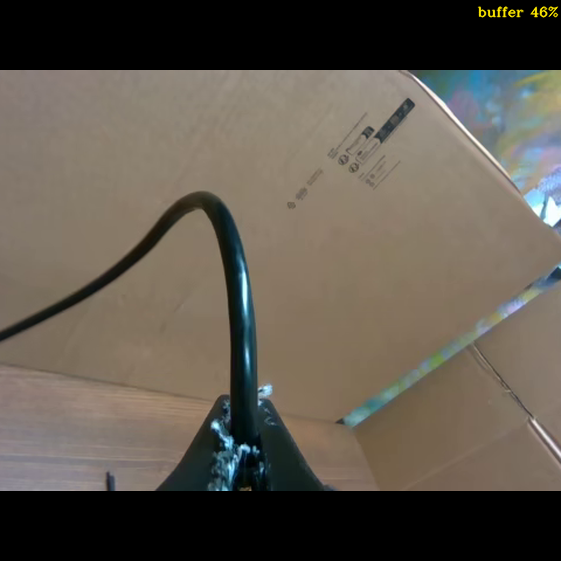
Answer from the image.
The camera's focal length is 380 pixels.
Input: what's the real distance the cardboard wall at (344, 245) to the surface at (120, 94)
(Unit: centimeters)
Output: 43 cm
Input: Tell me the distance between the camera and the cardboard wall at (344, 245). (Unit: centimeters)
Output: 69 cm
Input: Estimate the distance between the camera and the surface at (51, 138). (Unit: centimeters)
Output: 44 cm
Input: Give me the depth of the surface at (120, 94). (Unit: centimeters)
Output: 44 cm
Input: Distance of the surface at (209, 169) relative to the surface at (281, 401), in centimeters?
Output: 67 cm
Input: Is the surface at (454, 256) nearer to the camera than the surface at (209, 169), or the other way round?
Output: The surface at (209, 169)
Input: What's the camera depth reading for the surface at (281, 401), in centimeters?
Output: 100 cm
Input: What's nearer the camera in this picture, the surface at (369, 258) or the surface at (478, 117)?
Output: The surface at (369, 258)
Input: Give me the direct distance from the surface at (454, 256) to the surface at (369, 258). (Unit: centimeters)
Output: 19 cm
